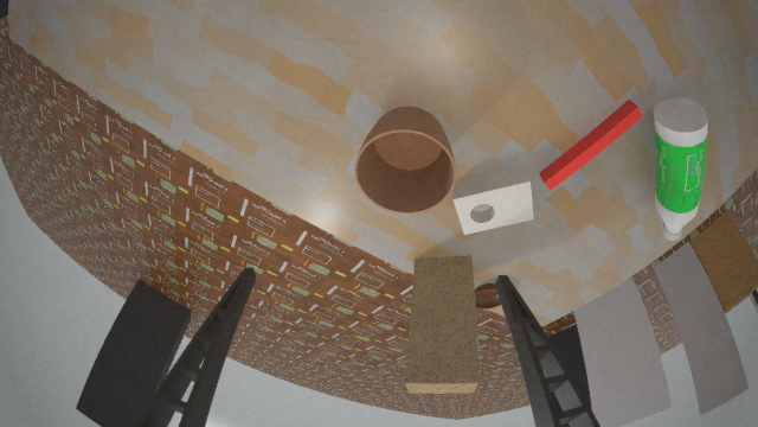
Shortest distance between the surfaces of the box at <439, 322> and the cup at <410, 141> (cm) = 12.9
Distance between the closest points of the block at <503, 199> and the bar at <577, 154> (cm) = 1.4
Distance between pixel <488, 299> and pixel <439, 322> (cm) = 15.6
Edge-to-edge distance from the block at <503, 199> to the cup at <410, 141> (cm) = 3.0
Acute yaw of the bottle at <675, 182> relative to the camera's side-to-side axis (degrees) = 54
